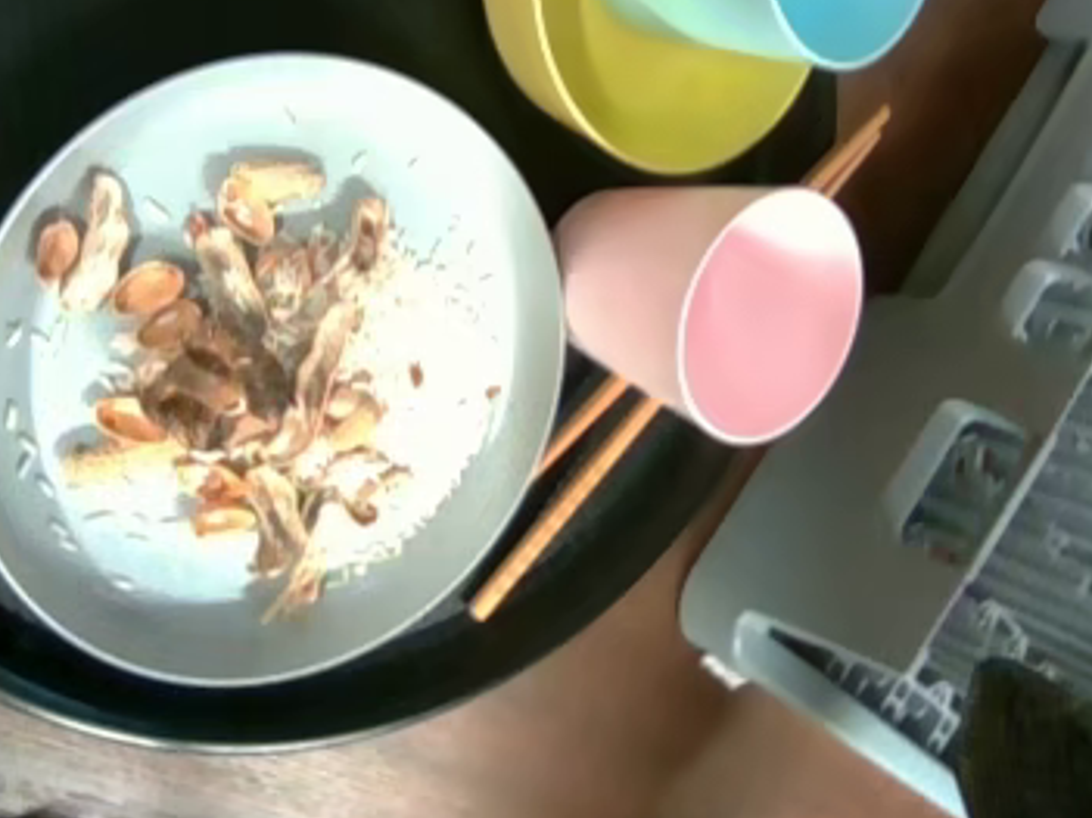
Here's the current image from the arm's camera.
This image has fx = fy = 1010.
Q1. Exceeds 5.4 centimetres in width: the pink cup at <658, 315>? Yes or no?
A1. Yes.

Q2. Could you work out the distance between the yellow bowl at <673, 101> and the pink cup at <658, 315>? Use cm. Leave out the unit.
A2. 8.7

